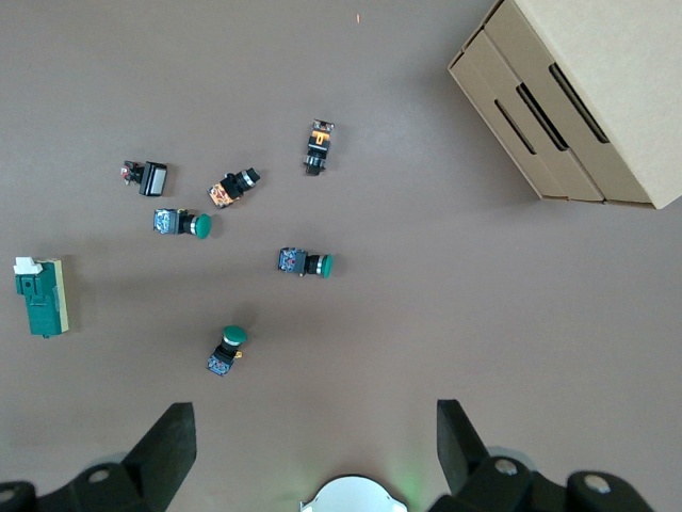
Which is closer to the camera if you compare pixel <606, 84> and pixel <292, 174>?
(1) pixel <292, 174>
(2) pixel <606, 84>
(2) pixel <606, 84>
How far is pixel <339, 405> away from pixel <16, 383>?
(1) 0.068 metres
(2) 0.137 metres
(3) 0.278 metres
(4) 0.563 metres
(4) 0.563 metres
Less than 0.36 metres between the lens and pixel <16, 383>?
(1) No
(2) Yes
(1) No
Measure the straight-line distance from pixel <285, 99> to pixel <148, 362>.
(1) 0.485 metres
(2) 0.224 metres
(1) 0.485 metres
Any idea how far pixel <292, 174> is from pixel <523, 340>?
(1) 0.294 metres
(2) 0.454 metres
(2) 0.454 metres
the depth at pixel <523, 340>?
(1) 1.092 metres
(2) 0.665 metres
(2) 0.665 metres
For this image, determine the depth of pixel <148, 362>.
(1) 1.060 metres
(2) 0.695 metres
(2) 0.695 metres
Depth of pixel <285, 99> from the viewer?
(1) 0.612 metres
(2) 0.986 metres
(1) 0.612 metres
